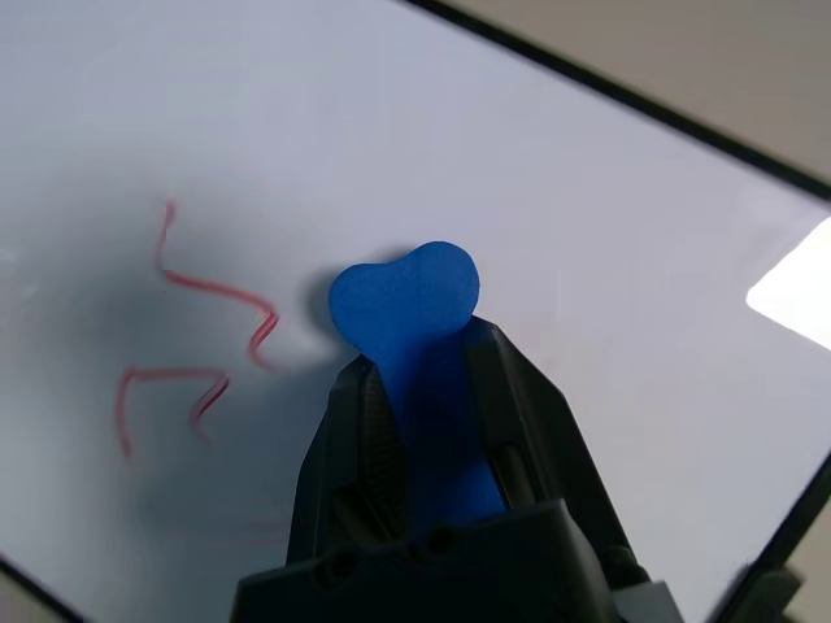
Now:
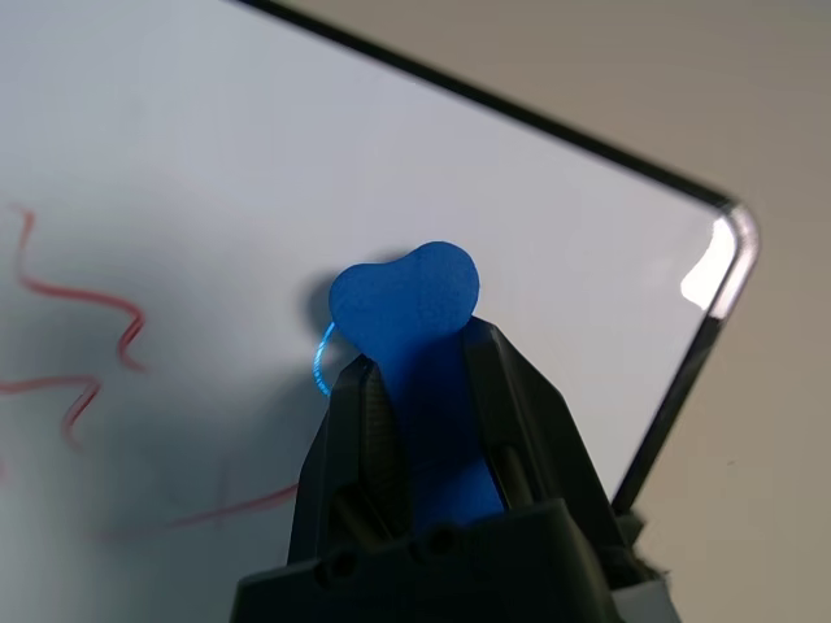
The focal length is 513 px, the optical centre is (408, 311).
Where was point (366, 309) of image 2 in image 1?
moved
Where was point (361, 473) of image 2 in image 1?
on the gripper
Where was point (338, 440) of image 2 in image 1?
on the gripper
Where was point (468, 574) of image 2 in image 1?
on the gripper
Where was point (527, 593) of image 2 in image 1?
on the gripper
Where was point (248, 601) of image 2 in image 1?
on the gripper
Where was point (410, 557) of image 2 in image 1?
on the gripper
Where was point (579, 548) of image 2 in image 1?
on the gripper
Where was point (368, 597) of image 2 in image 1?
on the gripper
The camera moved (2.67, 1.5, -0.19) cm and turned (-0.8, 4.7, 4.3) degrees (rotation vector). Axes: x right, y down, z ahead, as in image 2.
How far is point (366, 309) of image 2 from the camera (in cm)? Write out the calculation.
Match in image 1: it moved, so can't triangulate
Depth ≈ 12.9 cm
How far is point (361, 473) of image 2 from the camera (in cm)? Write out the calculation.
Match in image 1: it moves with the camera, so can't triangulate
Depth ≈ 9.1 cm
